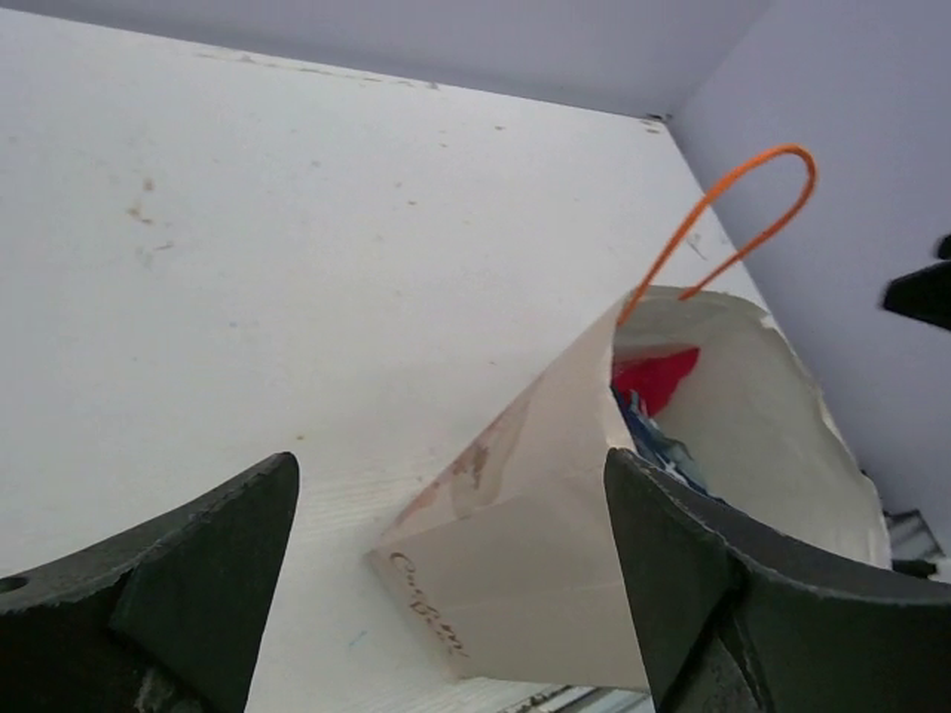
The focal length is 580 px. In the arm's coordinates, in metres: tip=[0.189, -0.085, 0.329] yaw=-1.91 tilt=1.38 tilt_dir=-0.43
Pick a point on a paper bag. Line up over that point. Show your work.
Paper bag: pixel (500, 565)
Where the gripper would land: (280, 602)
Offset right in the image ≈ 0.091 m
Offset up in the image ≈ 0.006 m
Image right, in the arm's axes = (cos(yaw), sin(yaw)) = (cos(-1.91), sin(-1.91)) = (-0.333, -0.943)
Image up, in the arm's axes = (-sin(yaw), cos(yaw)) = (0.943, -0.333)
Move = offset right × image right + offset up × image up = 0.091 × (-0.333, -0.943) + 0.006 × (0.943, -0.333) = (-0.025, -0.088) m
New position = tip + move = (0.189, -0.085) + (-0.025, -0.088) = (0.164, -0.173) m
Distance to move = √((-0.025)² + (-0.088)²) = 0.091 m
Already lined up (within 0.02 m)? 0.091 ≥ 0.02, so no
